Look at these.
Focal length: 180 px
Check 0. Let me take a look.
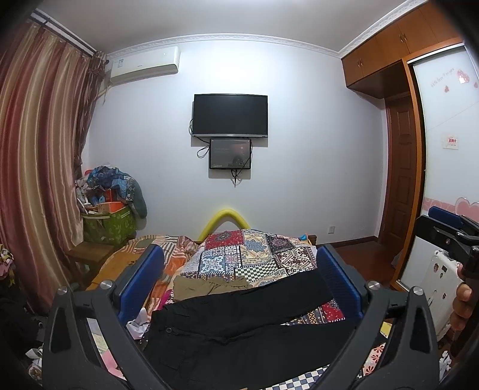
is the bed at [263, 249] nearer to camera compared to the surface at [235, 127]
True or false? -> True.
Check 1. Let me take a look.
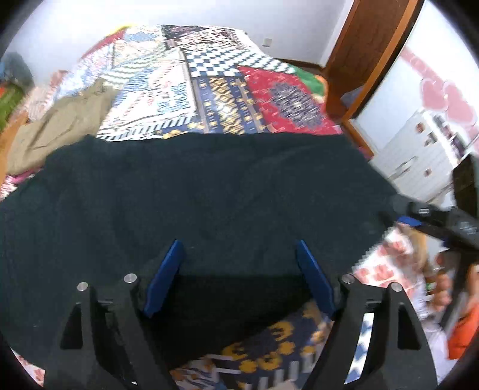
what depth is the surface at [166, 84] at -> 0.2 m.
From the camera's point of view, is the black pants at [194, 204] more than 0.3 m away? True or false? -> False.
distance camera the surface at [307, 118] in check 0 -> 1.8 m.
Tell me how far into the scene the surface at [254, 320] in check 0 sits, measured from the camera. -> 0.5 m.
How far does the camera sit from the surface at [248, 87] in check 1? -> 0.3 m.
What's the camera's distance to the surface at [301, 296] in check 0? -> 0.6 m.
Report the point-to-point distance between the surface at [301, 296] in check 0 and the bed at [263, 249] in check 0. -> 0.4 m.
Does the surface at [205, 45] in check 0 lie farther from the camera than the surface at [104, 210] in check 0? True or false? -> True.
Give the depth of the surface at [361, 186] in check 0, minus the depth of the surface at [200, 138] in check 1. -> 1.8 m.
